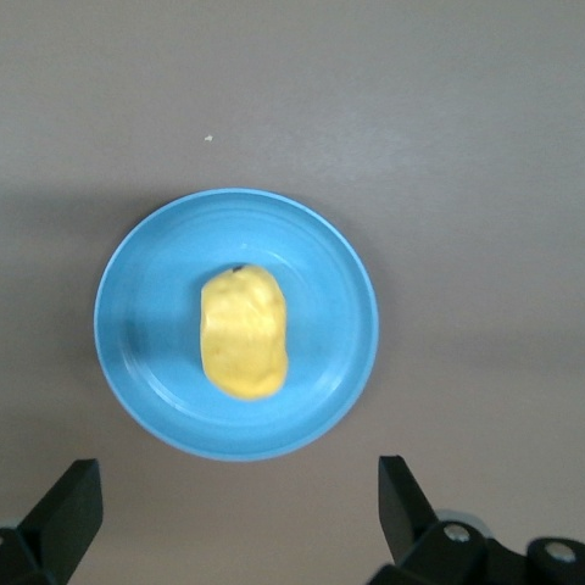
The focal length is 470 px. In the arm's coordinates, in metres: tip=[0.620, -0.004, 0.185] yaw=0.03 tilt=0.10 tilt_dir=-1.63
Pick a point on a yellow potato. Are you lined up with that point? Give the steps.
Yellow potato: pixel (241, 301)
Where the gripper would land: (253, 344)
Offset right in the picture ~ -0.006 m
Offset up in the picture ~ 0.026 m
Picture right, in the arm's axes = (cos(yaw), sin(yaw)) = (cos(0.03), sin(0.03)) = (1.000, 0.030)
Picture up, in the arm's axes = (-sin(yaw), cos(yaw)) = (-0.030, 1.000)
Move = offset right * picture right + offset up * picture up = -0.006 * (1.000, 0.030) + 0.026 * (-0.030, 1.000) = (-0.007, 0.026) m
Goal = tip + move = (0.620, -0.004) + (-0.007, 0.026) = (0.613, 0.022) m
Distance to move = sqrt((-0.007)**2 + 0.026**2) = 0.027 m
Lined up (within 0.02 m)? 0.027 >= 0.02, so no
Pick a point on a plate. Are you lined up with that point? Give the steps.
Plate: pixel (207, 232)
Where the gripper would land: (253, 344)
Offset right in the picture ~ -0.031 m
Offset up in the picture ~ 0.066 m
Picture right, in the arm's axes = (cos(yaw), sin(yaw)) = (cos(0.03), sin(0.03)) = (1.000, 0.030)
Picture up, in the arm's axes = (-sin(yaw), cos(yaw)) = (-0.030, 1.000)
Move = offset right * picture right + offset up * picture up = -0.031 * (1.000, 0.030) + 0.066 * (-0.030, 1.000) = (-0.033, 0.065) m
Goal = tip + move = (0.620, -0.004) + (-0.033, 0.065) = (0.587, 0.061) m
Distance to move = sqrt((-0.033)**2 + 0.065**2) = 0.073 m
Lined up (within 0.02 m)? 0.073 >= 0.02, so no
